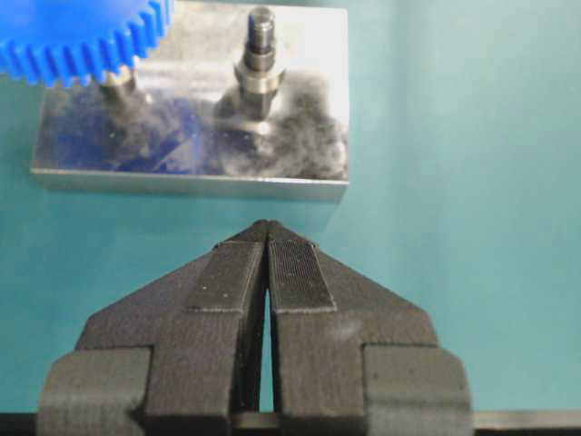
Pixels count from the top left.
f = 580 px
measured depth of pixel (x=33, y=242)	0.281 meters
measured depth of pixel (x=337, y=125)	0.287 meters
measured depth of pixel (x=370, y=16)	0.337 meters
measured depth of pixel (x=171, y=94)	0.288 meters
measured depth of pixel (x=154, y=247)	0.283 meters
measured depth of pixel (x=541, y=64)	0.331 meters
